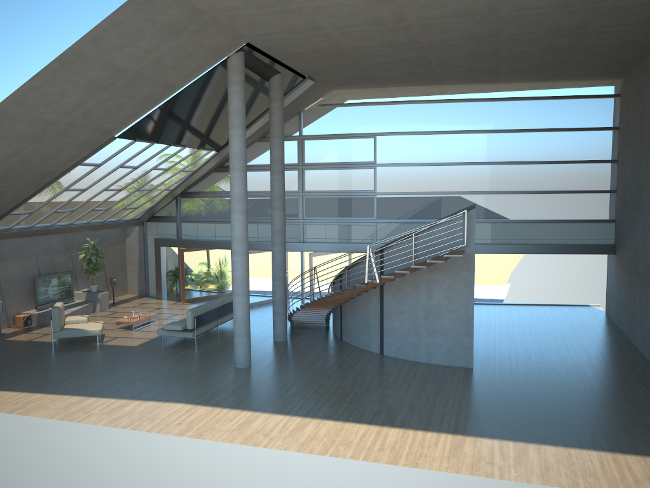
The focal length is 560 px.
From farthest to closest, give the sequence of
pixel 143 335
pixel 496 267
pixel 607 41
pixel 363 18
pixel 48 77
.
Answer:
1. pixel 496 267
2. pixel 143 335
3. pixel 607 41
4. pixel 363 18
5. pixel 48 77

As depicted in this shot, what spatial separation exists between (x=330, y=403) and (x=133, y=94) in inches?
291

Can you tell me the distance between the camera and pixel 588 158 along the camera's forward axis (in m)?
17.0

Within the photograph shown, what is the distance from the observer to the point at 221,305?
52.6 ft

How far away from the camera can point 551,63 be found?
14.3 metres

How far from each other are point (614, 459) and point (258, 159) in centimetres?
1388

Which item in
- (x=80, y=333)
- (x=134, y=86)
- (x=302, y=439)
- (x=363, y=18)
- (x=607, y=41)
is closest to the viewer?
(x=302, y=439)

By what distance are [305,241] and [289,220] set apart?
34.6 inches

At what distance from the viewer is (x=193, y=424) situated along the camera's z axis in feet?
31.5

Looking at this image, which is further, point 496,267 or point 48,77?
point 496,267

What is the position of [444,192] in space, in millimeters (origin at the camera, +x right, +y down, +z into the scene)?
(3724, -1591, 17522)

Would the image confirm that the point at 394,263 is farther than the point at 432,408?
Yes

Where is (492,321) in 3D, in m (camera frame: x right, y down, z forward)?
(5.05, 2.33, 16.99)

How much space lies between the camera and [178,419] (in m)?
9.83

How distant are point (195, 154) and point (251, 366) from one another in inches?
287

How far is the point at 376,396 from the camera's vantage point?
10842 millimetres

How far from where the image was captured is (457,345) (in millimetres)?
12545

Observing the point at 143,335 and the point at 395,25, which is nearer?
the point at 395,25

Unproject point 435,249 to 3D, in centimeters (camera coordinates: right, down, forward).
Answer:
(245, 12, 1254)

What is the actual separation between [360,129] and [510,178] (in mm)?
4904

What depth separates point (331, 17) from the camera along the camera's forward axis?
10.4 meters

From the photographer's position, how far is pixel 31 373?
12.4 meters

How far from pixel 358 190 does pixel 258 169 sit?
3520mm
